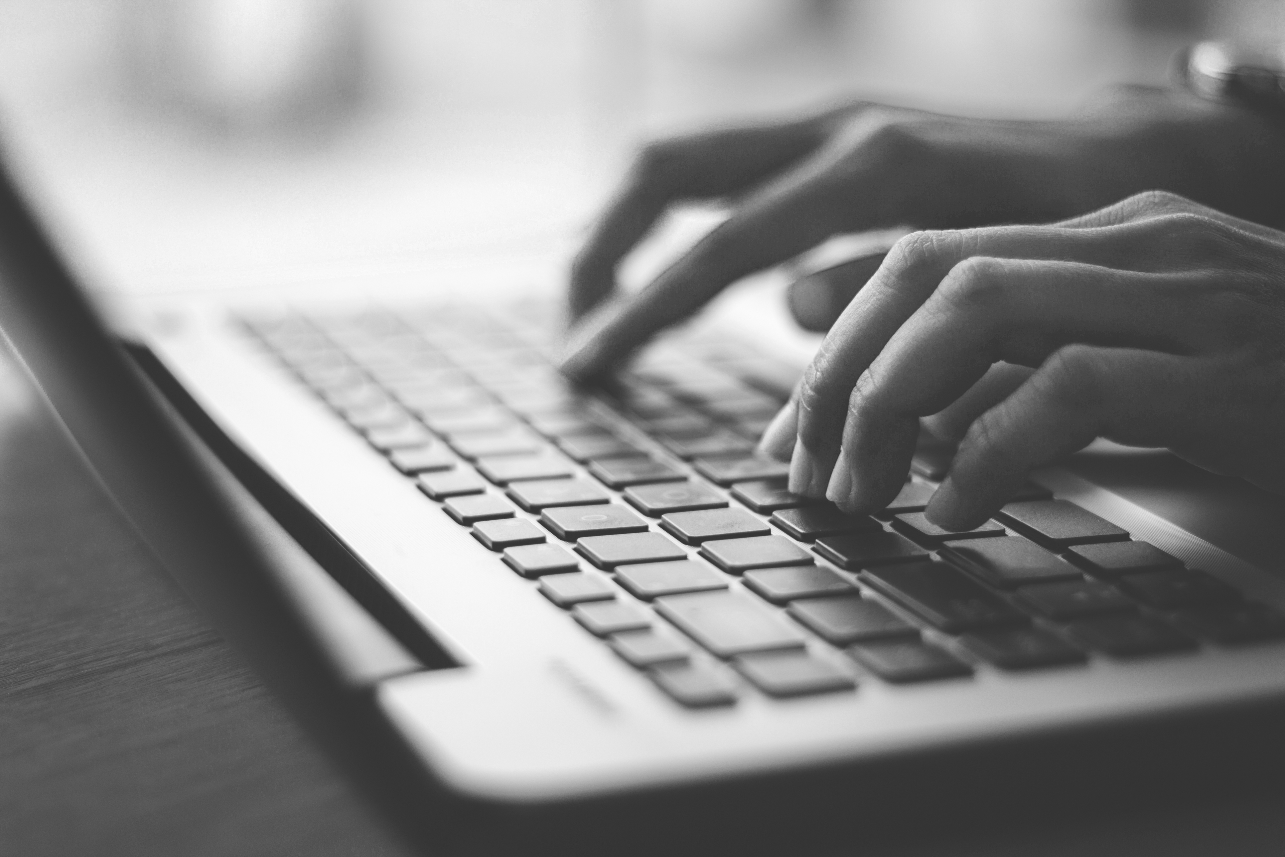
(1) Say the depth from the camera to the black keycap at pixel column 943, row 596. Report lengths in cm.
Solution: 27.1 centimeters, roughly.
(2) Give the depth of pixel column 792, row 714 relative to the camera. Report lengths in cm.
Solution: Roughly 23.7 centimeters.
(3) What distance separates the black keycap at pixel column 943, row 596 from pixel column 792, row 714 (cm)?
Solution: roughly 4.3 centimeters
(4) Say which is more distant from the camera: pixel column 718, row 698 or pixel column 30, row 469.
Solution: I think pixel column 30, row 469.
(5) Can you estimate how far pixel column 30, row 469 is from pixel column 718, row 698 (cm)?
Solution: Somewhere around 20.2 centimeters.
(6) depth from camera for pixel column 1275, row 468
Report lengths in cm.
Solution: It's about 30.5 centimeters away.
